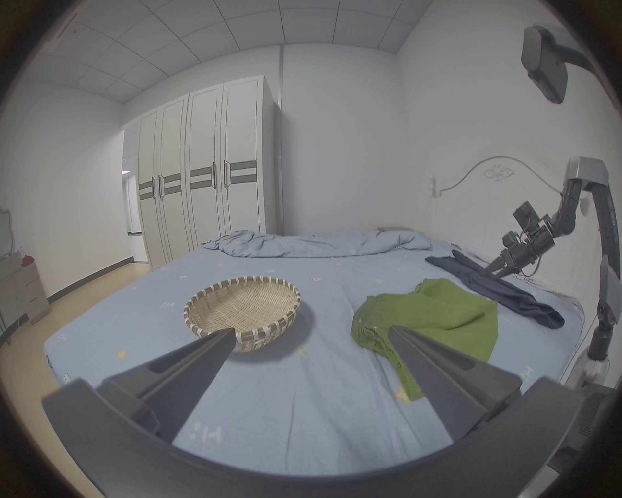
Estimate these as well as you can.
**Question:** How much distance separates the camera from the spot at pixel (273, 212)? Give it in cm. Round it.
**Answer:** About 173 cm

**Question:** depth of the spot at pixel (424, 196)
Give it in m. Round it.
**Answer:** About 1.45 m

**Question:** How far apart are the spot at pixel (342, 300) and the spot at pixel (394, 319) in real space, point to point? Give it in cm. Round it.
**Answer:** About 18 cm

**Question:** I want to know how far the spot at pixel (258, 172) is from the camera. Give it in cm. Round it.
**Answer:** About 130 cm

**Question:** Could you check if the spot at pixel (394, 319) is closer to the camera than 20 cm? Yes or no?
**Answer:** No

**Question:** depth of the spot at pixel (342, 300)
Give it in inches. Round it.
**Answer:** About 20 in

